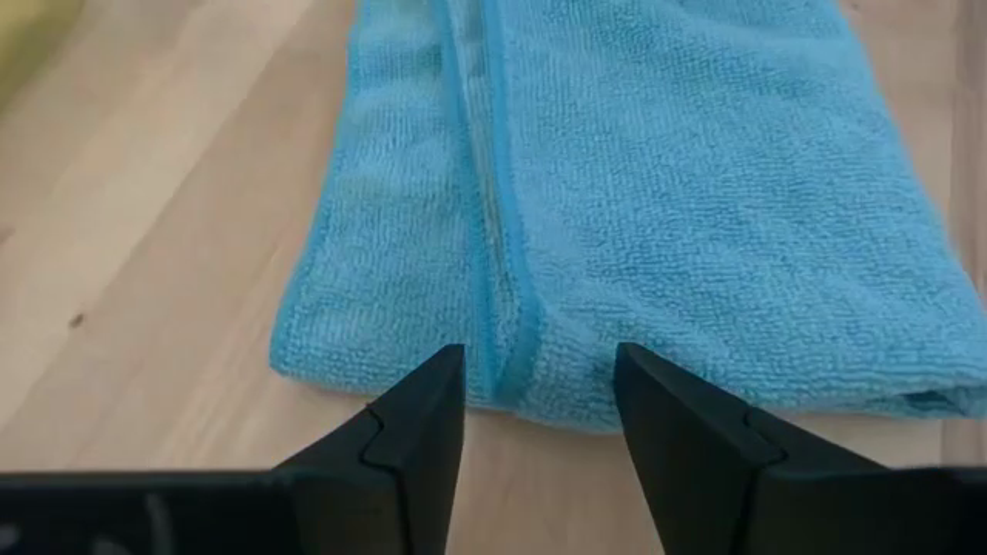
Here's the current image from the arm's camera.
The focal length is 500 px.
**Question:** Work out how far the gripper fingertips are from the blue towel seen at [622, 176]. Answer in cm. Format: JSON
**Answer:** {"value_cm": 6.3}

